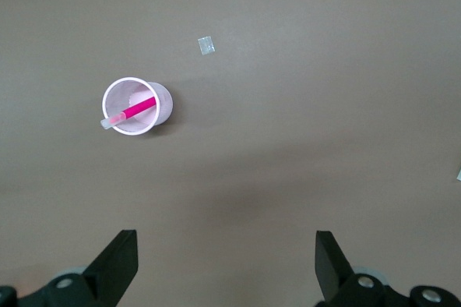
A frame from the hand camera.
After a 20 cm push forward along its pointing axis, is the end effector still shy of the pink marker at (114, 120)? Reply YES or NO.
YES.
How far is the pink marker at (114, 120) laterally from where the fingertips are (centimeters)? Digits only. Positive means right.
-19.2
